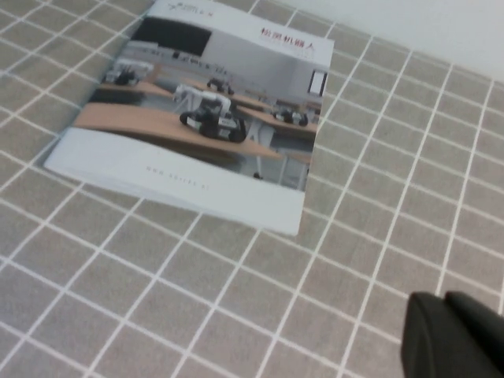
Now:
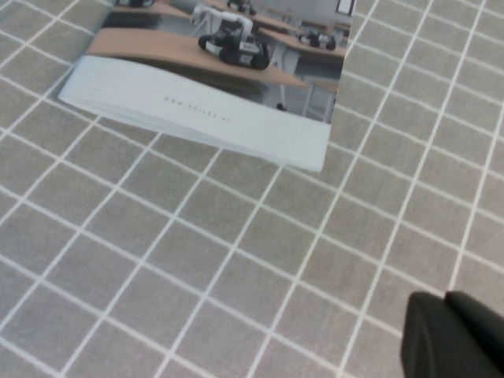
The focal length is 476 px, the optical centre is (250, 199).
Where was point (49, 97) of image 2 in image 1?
[34, 164]
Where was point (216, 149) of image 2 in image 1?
[197, 213]
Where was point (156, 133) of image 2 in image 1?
[138, 198]
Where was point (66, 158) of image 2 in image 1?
[51, 222]
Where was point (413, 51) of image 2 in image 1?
[380, 128]
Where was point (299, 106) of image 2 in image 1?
[275, 175]
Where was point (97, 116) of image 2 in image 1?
[81, 182]
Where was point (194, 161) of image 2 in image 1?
[175, 224]
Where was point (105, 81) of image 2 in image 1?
[91, 150]
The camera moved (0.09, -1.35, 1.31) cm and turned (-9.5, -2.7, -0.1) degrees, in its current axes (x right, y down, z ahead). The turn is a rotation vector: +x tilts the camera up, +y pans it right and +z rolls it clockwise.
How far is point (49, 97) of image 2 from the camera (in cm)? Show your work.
Same point in image 1: (34, 164)
Lens distortion: small
With the camera's turn undone = (34, 164) rotated by (9.5, 2.7, 0.1) degrees = (55, 84)
Shift in y = 84 - 97 = -13 px
Pixels from centre = 84 - 199 = -115 px
Depth = (focal length * move down - pixels from centre * move ahead) / shift = (476 * (-1.35) - (-115) * 1.31) / (-13) = (-642.6 - (-150.65)) / (-13) = -491.95 / (-13) = 37.8 cm
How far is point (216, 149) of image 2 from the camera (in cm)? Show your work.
Same point in image 1: (197, 213)
Lens distortion: small
With the camera's turn undone = (197, 213) rotated by (9.5, 2.7, 0.1) degrees = (219, 134)
Shift in y = 134 - 149 = -15 px
Pixels from centre = 134 - 199 = -65 px
Depth = (focal length * move down - pixels from centre * move ahead) / shift = (476 * (-1.35) - (-65) * 1.31) / (-15) = (-642.6 - (-85.15)) / (-15) = -557.45 / (-15) = 37.2 cm
